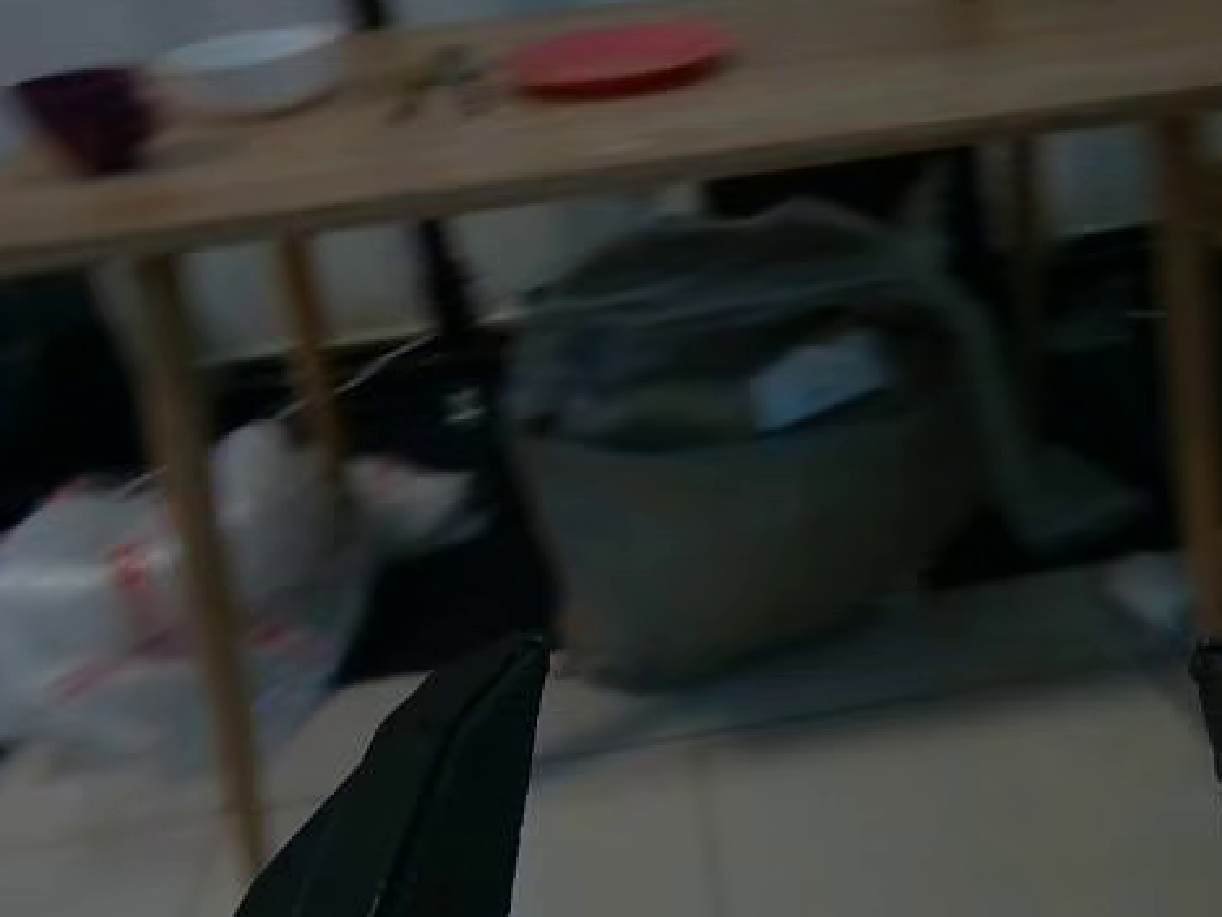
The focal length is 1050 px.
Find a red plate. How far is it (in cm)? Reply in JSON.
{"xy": [616, 56], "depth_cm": 86.5}
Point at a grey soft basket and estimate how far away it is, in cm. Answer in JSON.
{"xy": [751, 483], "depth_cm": 97.7}
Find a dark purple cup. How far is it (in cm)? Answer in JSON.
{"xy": [82, 110], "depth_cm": 74.8}
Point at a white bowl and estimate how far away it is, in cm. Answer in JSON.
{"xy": [254, 61], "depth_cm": 84.2}
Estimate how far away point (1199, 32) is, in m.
0.815
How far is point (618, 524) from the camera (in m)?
1.035
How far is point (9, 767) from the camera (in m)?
1.216
